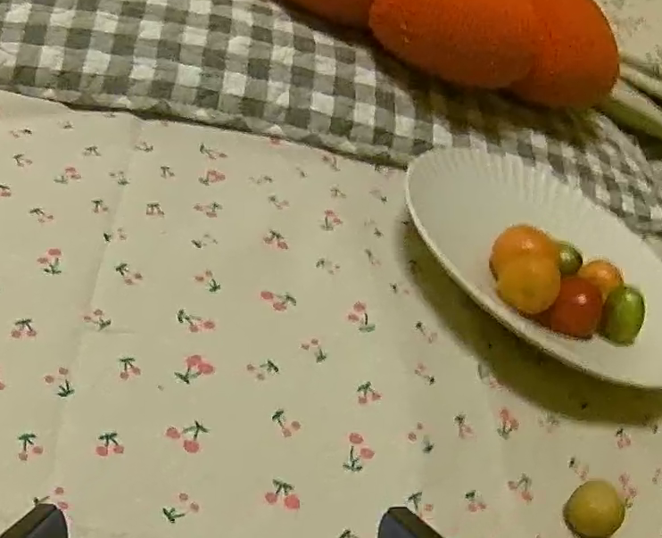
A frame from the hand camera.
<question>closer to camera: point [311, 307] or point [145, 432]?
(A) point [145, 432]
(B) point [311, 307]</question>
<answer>A</answer>
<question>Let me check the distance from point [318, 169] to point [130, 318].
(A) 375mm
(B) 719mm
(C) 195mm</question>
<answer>C</answer>
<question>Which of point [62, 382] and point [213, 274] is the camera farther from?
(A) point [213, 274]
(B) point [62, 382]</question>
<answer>A</answer>
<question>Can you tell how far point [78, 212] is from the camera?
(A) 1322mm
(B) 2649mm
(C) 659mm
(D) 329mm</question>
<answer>D</answer>
